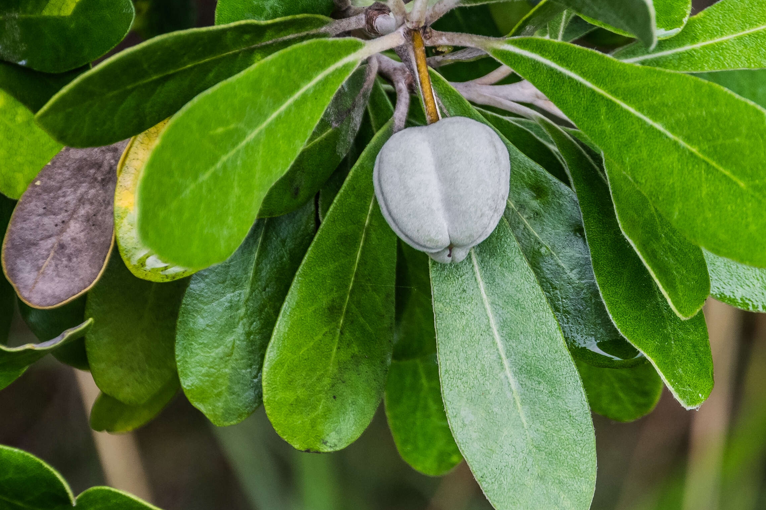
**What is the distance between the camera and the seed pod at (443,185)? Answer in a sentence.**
The image puts the seed pod at (443,185) at a depth of 16.4 cm.

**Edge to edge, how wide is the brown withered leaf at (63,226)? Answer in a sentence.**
Edge to edge, the brown withered leaf at (63,226) spans 1.5 cm.

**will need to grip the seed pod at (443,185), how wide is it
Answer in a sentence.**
The seed pod at (443,185) is approximately 1.8 cm in width.

